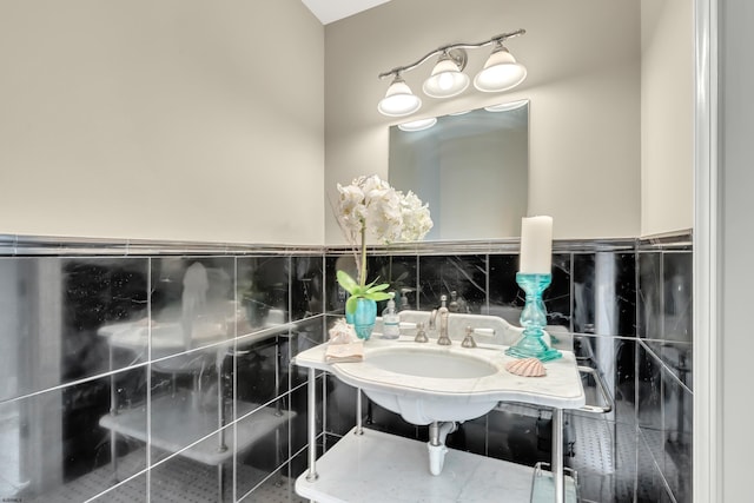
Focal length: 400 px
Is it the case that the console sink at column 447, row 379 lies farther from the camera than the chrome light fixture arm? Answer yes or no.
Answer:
No.
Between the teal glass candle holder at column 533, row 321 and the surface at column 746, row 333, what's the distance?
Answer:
Looks like 49.7cm.
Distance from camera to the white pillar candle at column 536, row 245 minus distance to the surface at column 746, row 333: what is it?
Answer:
42.1cm farther.
